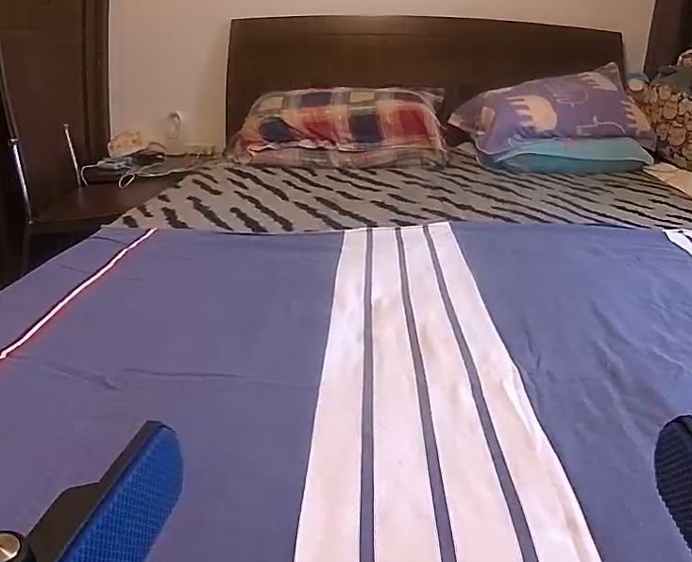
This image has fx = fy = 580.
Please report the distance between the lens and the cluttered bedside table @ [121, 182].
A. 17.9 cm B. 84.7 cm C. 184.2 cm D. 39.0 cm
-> C
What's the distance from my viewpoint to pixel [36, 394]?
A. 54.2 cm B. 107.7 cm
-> A
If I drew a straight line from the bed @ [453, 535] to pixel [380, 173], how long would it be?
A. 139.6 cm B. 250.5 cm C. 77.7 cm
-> A
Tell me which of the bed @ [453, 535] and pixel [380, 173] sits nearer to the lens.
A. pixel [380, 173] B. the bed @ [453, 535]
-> B
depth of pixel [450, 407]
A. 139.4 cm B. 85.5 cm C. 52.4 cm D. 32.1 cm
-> C
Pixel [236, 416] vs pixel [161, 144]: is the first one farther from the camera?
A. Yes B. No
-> B
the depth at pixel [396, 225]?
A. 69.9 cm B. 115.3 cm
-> B
